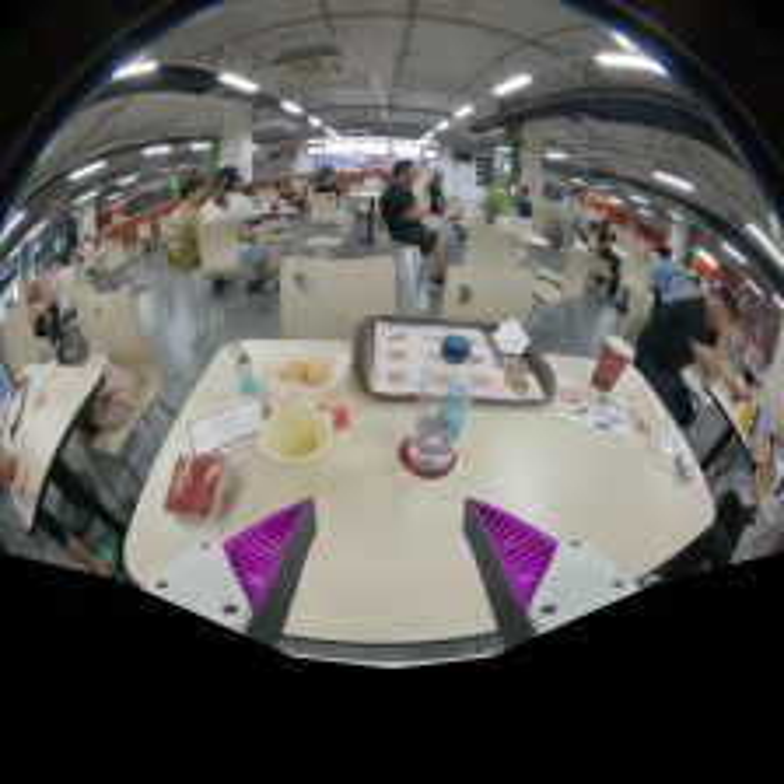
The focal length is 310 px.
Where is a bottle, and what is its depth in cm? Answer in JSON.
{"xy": [446, 379], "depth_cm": 33.0}
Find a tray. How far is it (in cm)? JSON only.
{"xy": [533, 362], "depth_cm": 65.8}
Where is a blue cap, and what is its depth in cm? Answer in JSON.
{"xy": [456, 348], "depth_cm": 31.7}
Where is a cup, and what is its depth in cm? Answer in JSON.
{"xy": [617, 351], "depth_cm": 55.7}
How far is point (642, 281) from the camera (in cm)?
262.8
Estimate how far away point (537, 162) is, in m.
4.695
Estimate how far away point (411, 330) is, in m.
0.734
